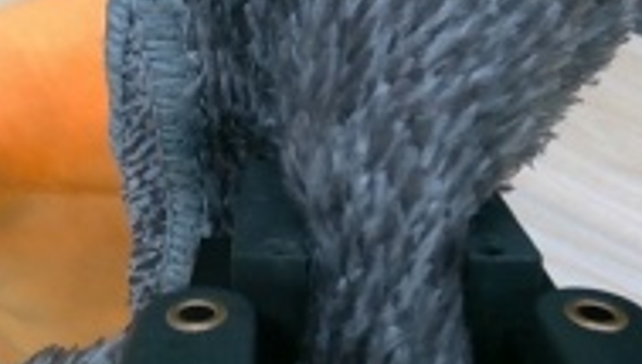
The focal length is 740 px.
At what distance from the camera does the spot at pixel x=181, y=256 appear (mm)? Number only. 113
At what distance from the camera does the spot at pixel x=467, y=171 appear (mm)? Number only. 81
At what distance from the camera does the spot at pixel x=467, y=253 appear (mm)? Number only. 82
At what distance from the camera does the spot at pixel x=626, y=147 appear (mm)? Number only. 314
At what distance from the camera does the spot at pixel x=470, y=147 appear (mm)? Number only. 81
At what distance from the camera does the spot at pixel x=215, y=185 appear (mm)? Number only. 108
